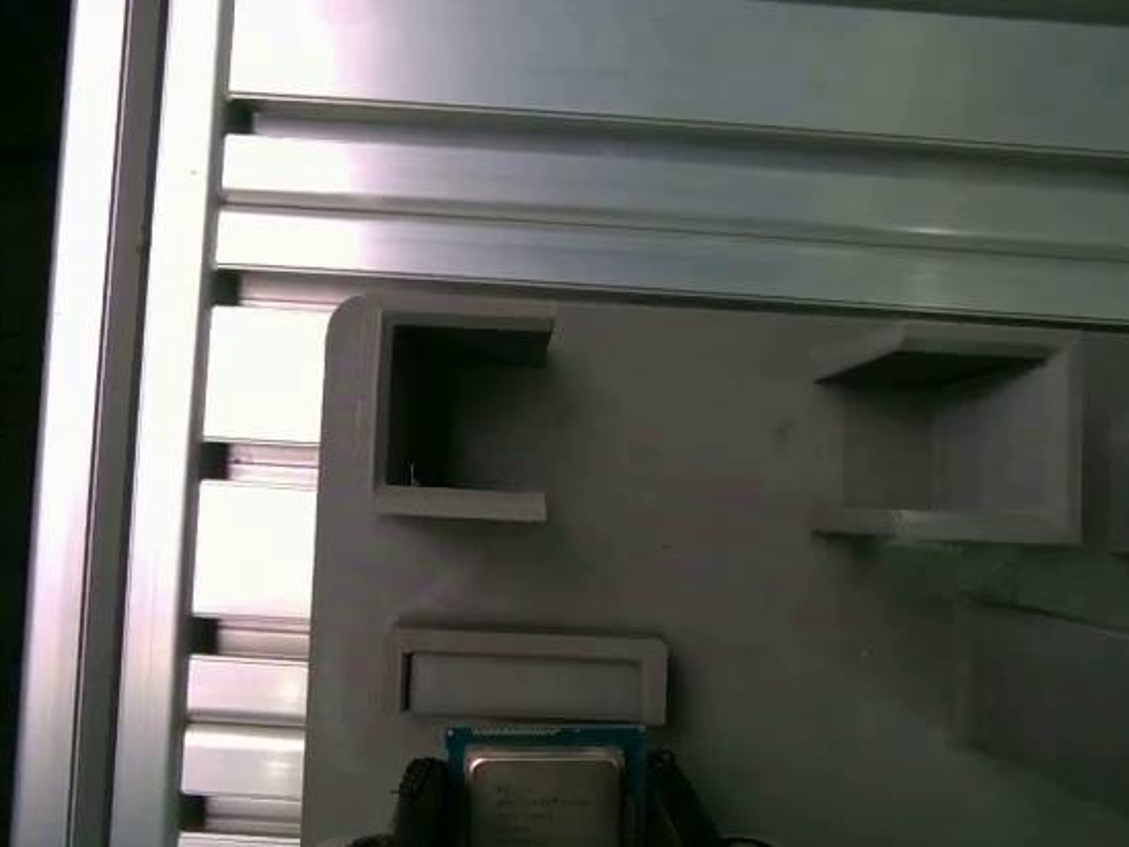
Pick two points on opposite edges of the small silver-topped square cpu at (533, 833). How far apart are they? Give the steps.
Real size ~ 2.7 cm
Edge pixels: (467, 833), (622, 833)
Size in the image = 622 - 467 = 155 px
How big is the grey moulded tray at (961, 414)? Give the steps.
Real size ~ 4.8 cm
Edge pixels: (837, 427), (1080, 438)
Size in the image = sqrt((1080 - 837)**2 + (438 - 427)**2) = 243 px
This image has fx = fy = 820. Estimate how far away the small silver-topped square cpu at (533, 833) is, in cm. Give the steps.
Distance = focal length * real size / size in the image = 820 * 2.7 / 155 = 14.3 cm
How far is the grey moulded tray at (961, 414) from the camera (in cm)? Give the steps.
Distance = focal length * real size / size in the image = 820 * 4.8 / 243 = 16.2 cm
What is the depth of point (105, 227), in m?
0.186
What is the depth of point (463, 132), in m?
0.191
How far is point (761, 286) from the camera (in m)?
0.189
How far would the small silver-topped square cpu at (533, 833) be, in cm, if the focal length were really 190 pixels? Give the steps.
Distance = focal length * real size / size in the image = 190 * 2.7 / 155 = 3.3 cm
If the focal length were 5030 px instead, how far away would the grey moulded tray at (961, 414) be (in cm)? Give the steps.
Distance = focal length * real size / size in the image = 5030 * 4.8 / 243 = 99.4 cm
